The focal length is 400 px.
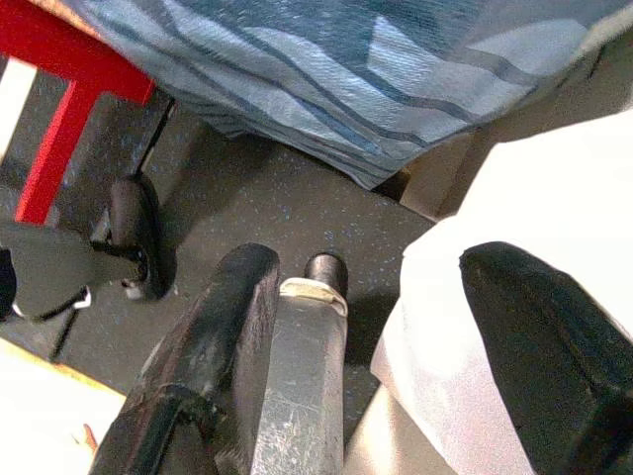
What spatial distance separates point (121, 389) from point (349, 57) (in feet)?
2.228

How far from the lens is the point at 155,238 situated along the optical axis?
64.3cm

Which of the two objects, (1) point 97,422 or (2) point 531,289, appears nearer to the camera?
(2) point 531,289

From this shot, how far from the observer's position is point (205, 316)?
6.5 cm

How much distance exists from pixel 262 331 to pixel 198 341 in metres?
0.020

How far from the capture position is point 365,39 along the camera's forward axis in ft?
0.667

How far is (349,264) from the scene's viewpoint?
629 mm

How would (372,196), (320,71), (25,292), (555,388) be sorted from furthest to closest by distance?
(372,196) → (25,292) → (320,71) → (555,388)

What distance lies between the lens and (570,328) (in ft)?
0.210

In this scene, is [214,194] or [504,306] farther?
[214,194]

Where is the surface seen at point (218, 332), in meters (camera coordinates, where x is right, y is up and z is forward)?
(-0.015, -0.015, 0.062)

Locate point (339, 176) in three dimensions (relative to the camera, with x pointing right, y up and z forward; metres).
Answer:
(0.034, 0.086, 0.613)

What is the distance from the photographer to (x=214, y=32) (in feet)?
0.803

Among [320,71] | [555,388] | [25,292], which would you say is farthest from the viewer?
[25,292]

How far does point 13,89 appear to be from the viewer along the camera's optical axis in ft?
2.102

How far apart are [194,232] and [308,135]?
0.345 meters

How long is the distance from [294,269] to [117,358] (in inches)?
13.32

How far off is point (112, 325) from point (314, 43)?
0.615m

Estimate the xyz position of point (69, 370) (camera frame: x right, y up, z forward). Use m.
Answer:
(-0.425, -0.236, 0.681)

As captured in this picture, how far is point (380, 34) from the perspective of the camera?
7.77 inches

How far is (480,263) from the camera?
91 mm

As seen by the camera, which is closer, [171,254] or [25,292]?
[25,292]
